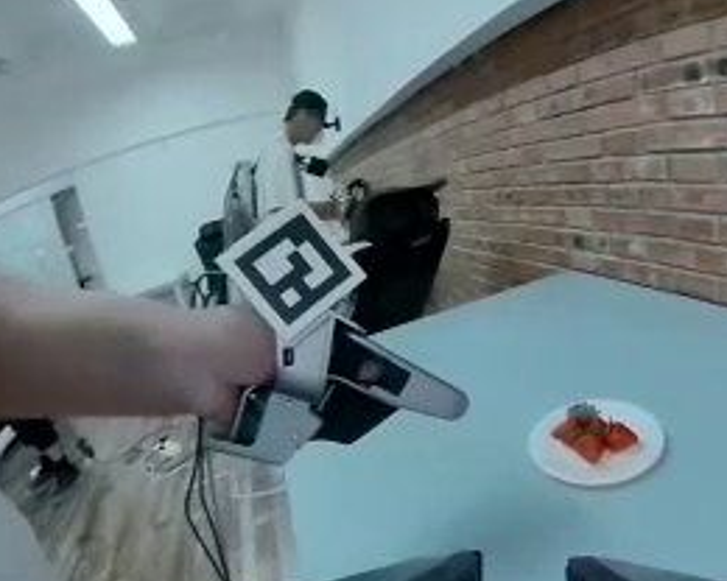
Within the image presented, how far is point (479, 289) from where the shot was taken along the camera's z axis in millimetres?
1681

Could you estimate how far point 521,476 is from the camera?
15.27 inches

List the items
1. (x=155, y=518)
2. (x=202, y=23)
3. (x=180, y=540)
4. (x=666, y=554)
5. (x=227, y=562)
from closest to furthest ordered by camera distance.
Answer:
(x=666, y=554), (x=227, y=562), (x=180, y=540), (x=155, y=518), (x=202, y=23)

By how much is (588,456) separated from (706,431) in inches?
5.64

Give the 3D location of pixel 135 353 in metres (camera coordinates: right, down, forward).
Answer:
(-0.139, 0.034, 0.261)

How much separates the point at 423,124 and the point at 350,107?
2.536ft

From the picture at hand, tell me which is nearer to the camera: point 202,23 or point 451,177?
point 451,177

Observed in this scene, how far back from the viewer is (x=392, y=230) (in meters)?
1.19

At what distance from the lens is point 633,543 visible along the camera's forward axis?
0.26m

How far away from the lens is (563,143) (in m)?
0.95

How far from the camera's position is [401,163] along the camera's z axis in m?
2.26

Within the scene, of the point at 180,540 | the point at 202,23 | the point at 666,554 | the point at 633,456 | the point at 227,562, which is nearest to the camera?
the point at 666,554

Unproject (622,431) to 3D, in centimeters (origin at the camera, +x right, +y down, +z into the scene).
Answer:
(25.8, 14.6, 36.1)

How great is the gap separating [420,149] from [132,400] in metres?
1.85

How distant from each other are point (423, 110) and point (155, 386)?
1767mm

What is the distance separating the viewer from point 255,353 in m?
0.27

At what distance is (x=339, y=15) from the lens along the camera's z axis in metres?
2.19

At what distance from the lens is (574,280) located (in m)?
0.95

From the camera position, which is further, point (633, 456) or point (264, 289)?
point (633, 456)

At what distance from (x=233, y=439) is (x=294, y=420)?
0.04m

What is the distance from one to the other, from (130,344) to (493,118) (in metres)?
1.26

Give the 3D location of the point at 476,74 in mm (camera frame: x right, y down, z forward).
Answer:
(320, -706, 1281)

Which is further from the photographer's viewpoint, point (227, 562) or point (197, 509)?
point (197, 509)
